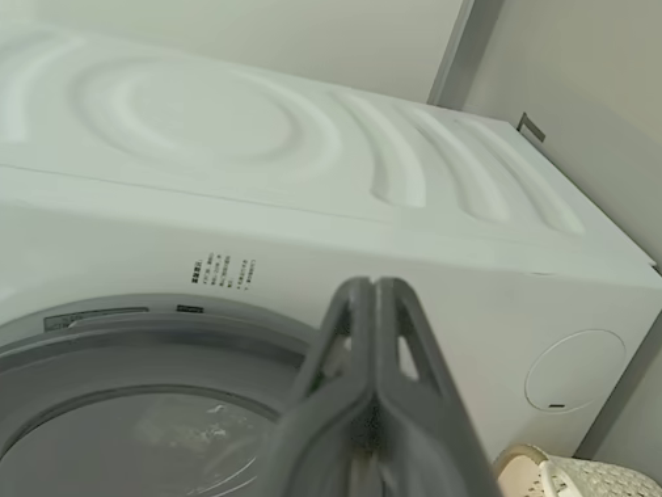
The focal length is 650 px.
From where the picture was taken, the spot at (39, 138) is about 51.7 cm away.
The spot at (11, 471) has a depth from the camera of 54.7 cm.
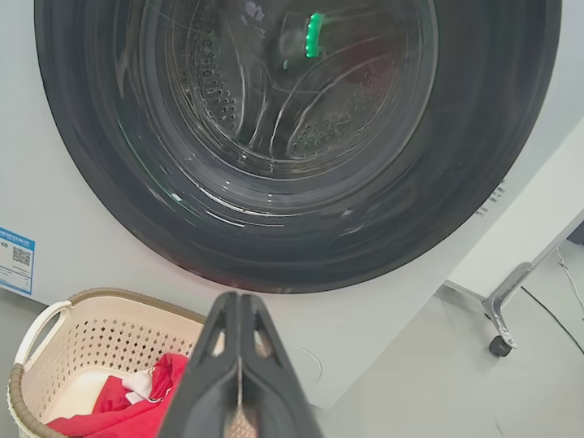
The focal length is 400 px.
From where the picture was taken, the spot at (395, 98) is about 42.6 cm away.
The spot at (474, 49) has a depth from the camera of 37.0 cm.
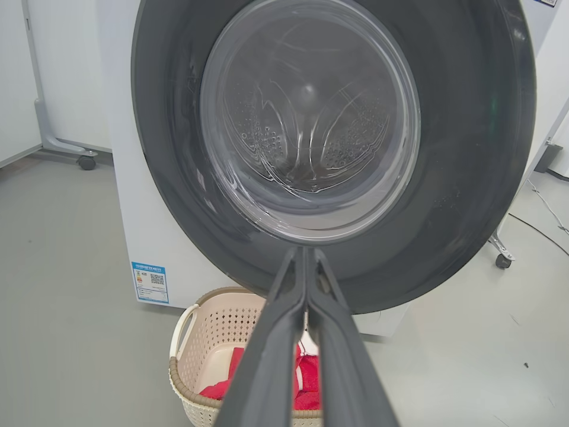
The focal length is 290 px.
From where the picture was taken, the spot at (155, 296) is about 61.5 cm away.
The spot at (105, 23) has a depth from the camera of 38.6 cm.
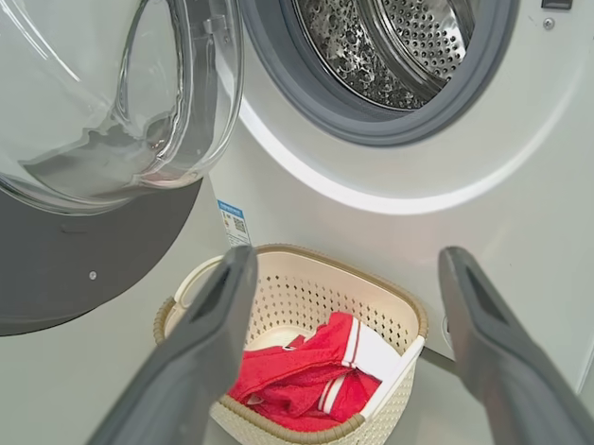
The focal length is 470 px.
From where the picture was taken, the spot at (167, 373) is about 7.8 cm away.
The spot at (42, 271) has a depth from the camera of 34.2 cm.
